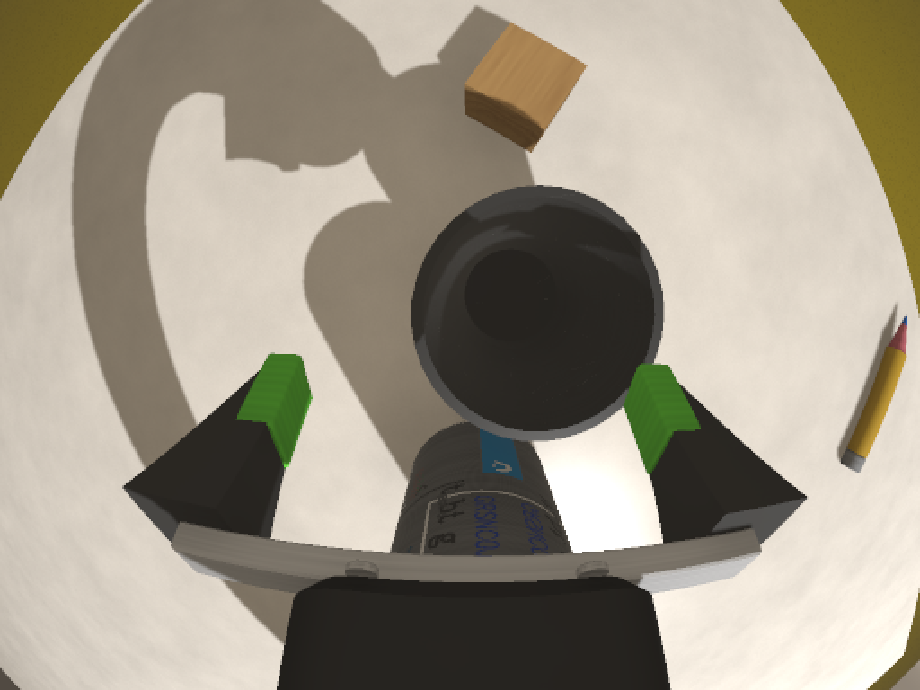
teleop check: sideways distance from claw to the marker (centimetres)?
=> 28 right
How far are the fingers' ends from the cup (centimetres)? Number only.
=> 10
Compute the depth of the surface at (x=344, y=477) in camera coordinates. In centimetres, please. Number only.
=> 21
